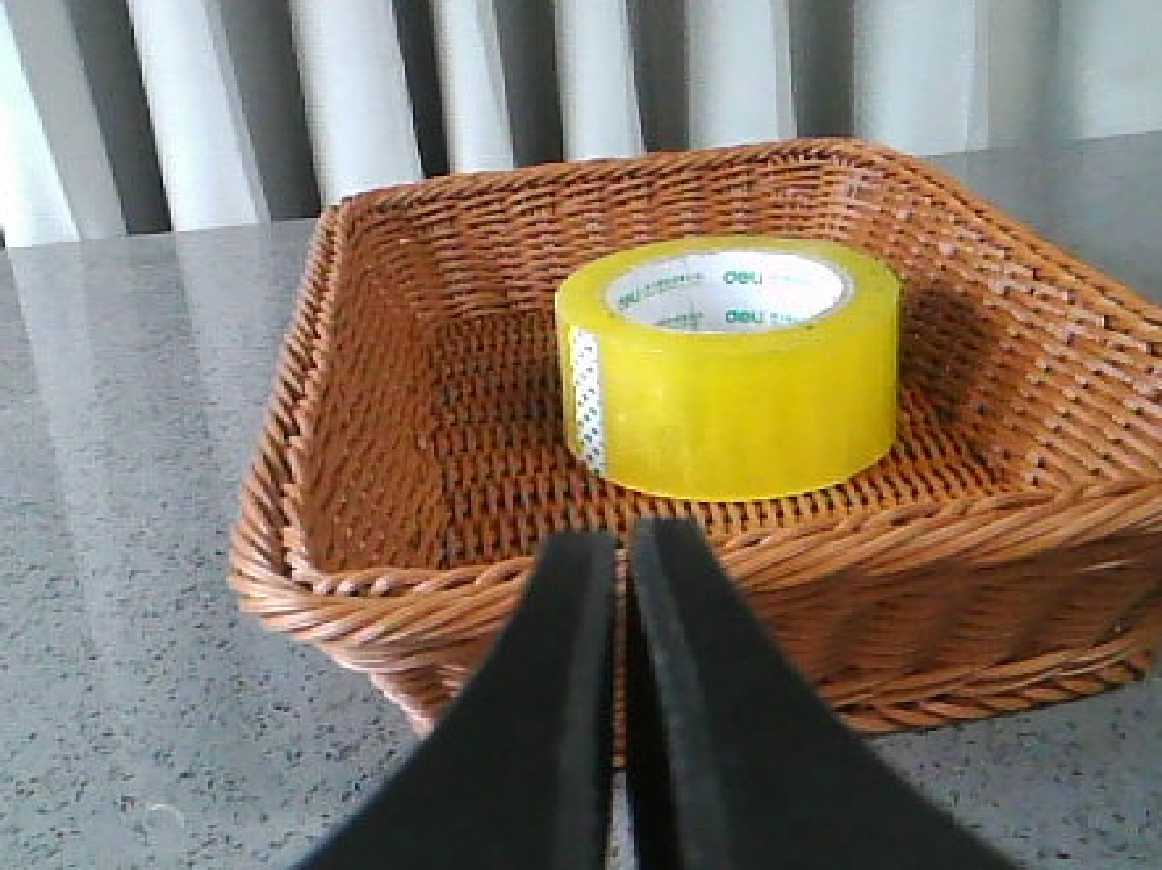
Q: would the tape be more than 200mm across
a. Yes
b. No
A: b
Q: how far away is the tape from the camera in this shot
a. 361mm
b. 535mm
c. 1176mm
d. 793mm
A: a
